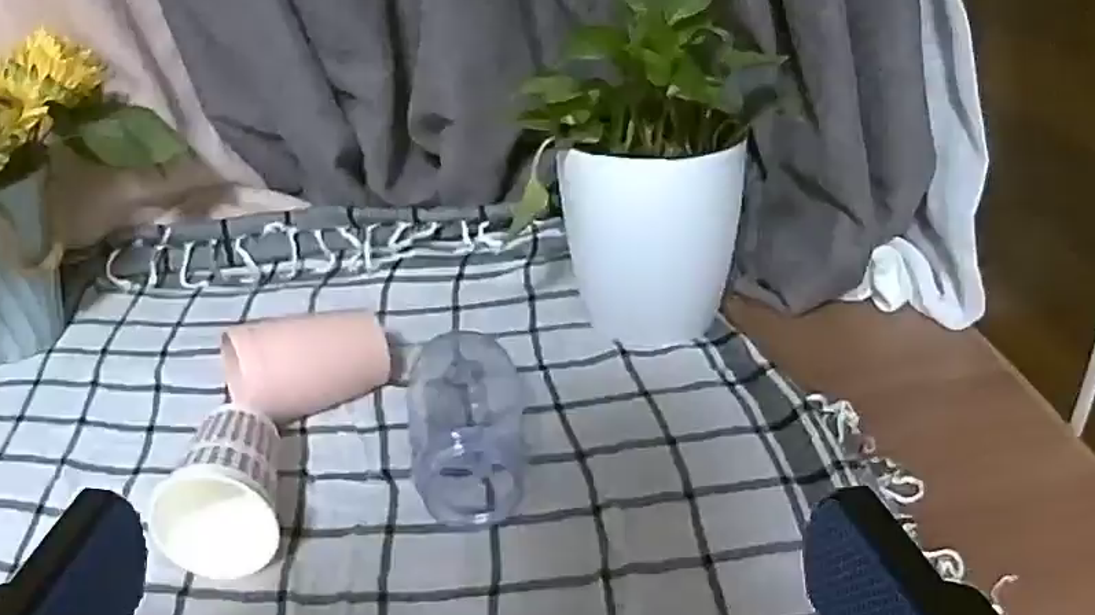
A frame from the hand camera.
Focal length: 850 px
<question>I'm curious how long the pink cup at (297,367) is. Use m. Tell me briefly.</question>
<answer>0.116 meters.</answer>
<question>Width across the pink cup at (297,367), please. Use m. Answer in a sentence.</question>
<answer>It measures about 0.066 meters.</answer>
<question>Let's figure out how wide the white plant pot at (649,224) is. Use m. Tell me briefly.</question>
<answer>0.122 meters</answer>
